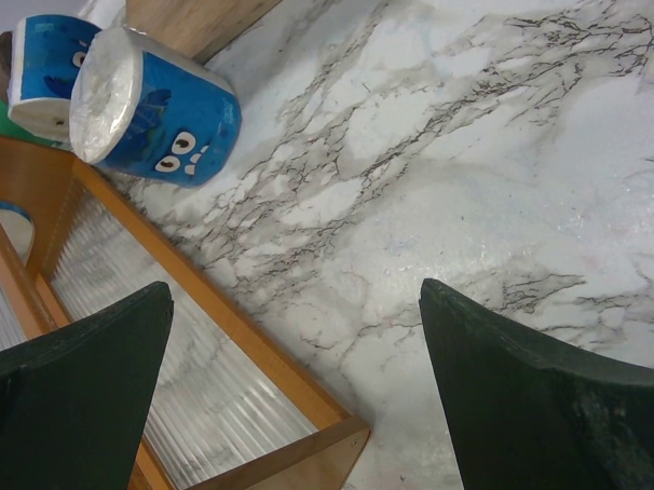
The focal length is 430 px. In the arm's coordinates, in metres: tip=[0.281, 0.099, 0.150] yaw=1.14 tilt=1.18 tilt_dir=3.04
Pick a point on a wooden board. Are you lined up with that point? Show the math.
Wooden board: pixel (194, 13)
Going straight down, the gripper lands at: (441, 299)
Gap right in the picture ≈ -0.224 m
Gap up in the picture ≈ 0.290 m
Picture right, in the arm's axes = (cos(yaw), sin(yaw)) = (cos(1.14), sin(1.14)) = (0.418, 0.909)
Picture up, in the arm's axes = (-sin(yaw), cos(yaw)) = (-0.909, 0.418)
Move = gap right × picture right + gap up × picture up = -0.224 × (0.418, 0.909) + 0.290 × (-0.909, 0.418) = (-0.357, -0.082) m
Goal = tip + move = (0.281, 0.099) + (-0.357, -0.082) = (-0.076, 0.017) m
Length of the move = √((-0.357)² + (-0.082)²) = 0.366 m
Lined up (within 0.02 m)? 0.366 ≥ 0.02, so no
